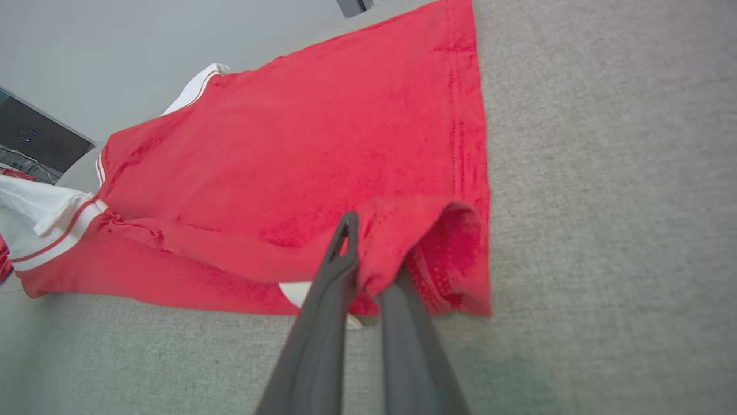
**Who's closer to the camera, the surface at (224,74) or the surface at (79,43)?**
The surface at (224,74).

**Is the surface at (112,385) nearer the camera than the surface at (546,285), or is it the reverse?**
The surface at (546,285).

**What's the depth to the surface at (644,106) in cm?**
12.1 centimetres.

**What's the range from the camera to the surface at (601,95) in cm?**
13.1 centimetres.

**How far into the scene is the surface at (360,380), counting from the camera in cm?**
11.8 centimetres.

